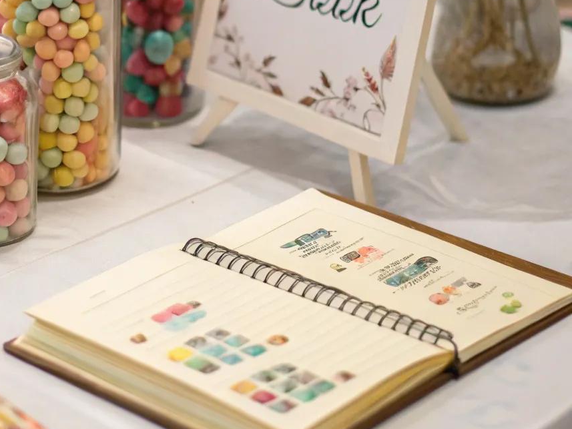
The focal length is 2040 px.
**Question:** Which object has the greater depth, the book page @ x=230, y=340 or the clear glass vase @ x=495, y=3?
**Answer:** the clear glass vase

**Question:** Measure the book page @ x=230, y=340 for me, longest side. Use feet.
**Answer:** 0.8 ft

